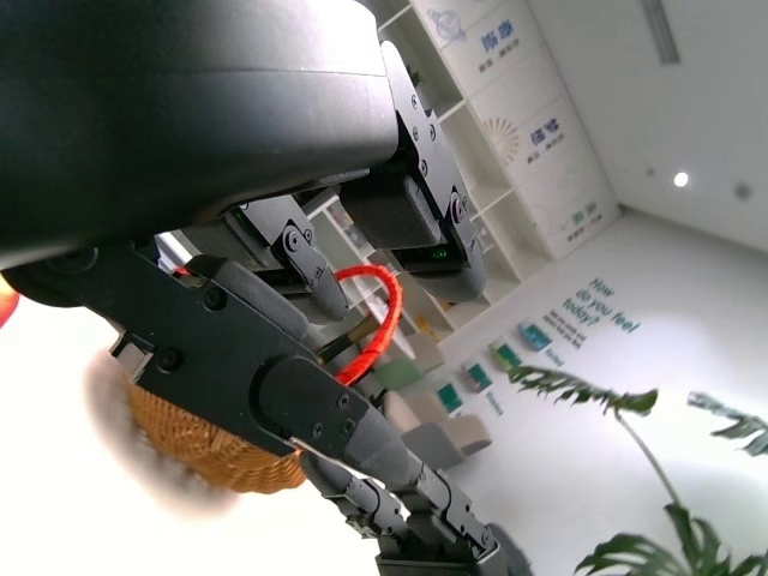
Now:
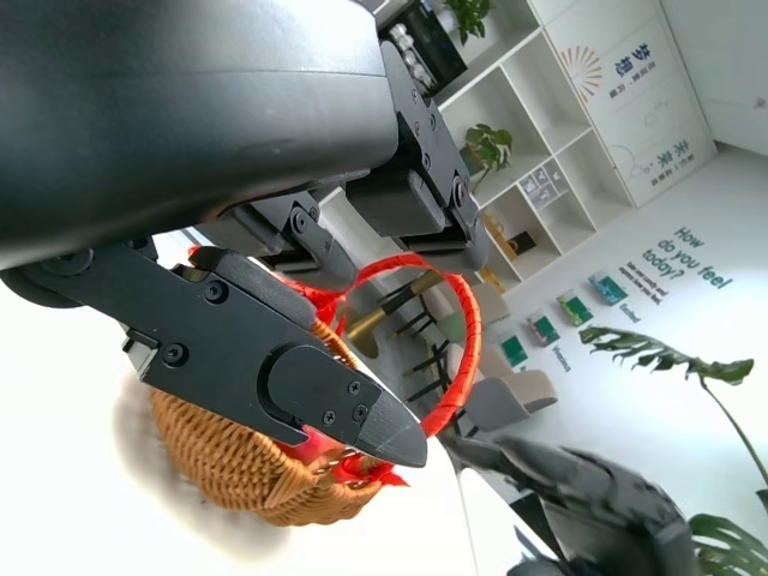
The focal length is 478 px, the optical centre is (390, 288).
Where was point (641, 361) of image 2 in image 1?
[562, 396]
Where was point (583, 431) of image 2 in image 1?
[517, 472]
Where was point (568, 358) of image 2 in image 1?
[500, 402]
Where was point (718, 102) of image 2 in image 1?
[617, 170]
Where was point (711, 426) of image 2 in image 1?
[630, 459]
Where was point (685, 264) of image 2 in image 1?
[600, 311]
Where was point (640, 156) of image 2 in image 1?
[556, 215]
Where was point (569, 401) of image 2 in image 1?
[503, 442]
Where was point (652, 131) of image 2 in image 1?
[565, 193]
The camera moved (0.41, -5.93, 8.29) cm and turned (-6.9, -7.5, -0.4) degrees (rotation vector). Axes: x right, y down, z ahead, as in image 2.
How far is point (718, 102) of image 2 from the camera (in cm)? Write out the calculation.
Same point in image 1: (617, 170)
Lens distortion: small
Corrected for the turn = (617, 170) rotated by (6.9, 7.5, 0.4) degrees = (712, 97)
Shift in x = 712 - 718 = -6 px, too small to triangulate
Estimated depth ≈ 314.0 cm
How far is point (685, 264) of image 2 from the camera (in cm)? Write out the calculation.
Same point in image 1: (600, 311)
Lens distortion: small
Corrected for the turn = (600, 311) rotated by (6.9, 7.5, 0.4) degrees = (680, 255)
Shift in y = 255 - 264 = -9 px, too small to triangulate
Estimated depth ≈ 302.4 cm
